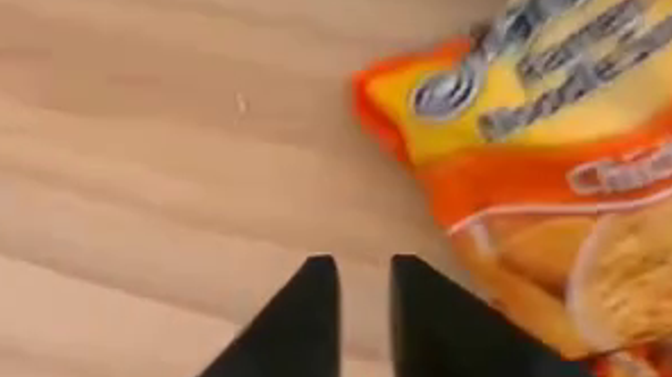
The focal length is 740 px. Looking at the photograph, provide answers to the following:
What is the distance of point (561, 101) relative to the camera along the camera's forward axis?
19.9 cm

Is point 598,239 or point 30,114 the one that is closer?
point 598,239

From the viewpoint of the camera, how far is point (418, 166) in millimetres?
211

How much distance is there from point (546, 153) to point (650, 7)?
0.148 feet

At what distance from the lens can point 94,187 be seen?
0.25m

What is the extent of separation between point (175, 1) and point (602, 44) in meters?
0.14

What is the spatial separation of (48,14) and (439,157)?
0.15 metres

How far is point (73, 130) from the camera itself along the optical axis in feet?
0.82

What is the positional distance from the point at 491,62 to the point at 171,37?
0.11 metres

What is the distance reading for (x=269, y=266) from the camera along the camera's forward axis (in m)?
0.24

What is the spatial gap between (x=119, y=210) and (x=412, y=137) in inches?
4.11

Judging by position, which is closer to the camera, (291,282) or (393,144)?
(291,282)

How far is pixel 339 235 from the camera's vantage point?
0.787ft

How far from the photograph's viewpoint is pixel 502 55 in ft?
0.67

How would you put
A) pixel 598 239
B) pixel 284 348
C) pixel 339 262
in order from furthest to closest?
pixel 339 262, pixel 598 239, pixel 284 348

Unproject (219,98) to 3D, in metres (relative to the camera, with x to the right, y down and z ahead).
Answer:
(-0.040, -0.030, 0.246)

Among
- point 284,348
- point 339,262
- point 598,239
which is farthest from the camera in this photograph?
point 339,262

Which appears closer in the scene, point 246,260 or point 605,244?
point 605,244

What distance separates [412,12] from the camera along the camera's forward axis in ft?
0.79

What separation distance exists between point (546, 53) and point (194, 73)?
11.5 centimetres

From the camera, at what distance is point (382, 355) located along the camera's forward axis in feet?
0.78

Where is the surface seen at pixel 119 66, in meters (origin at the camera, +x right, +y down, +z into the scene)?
(-0.075, -0.042, 0.250)

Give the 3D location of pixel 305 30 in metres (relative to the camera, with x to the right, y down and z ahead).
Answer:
(-0.010, -0.053, 0.245)
